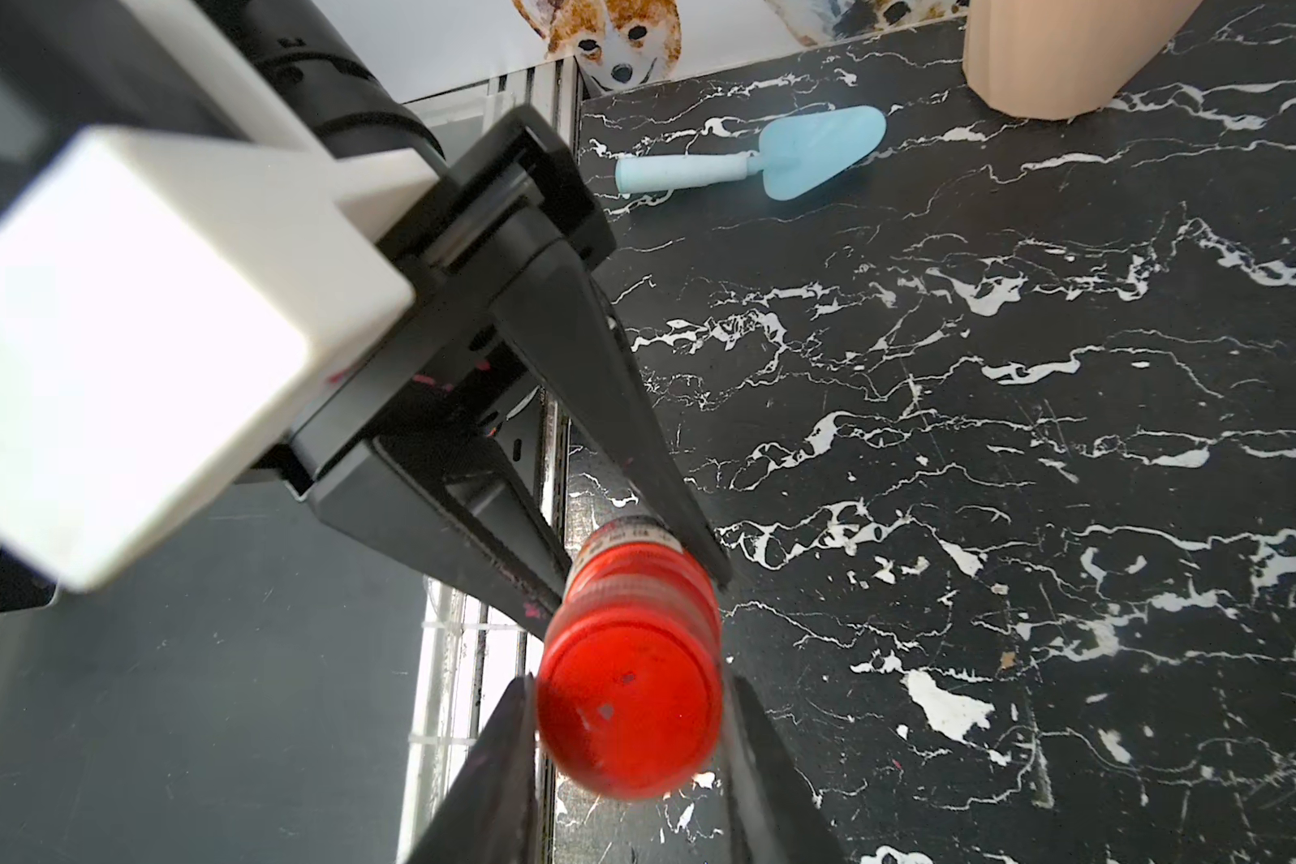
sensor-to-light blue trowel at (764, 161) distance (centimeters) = 42
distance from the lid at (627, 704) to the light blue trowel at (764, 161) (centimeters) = 41
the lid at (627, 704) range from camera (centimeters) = 9
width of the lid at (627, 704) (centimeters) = 3
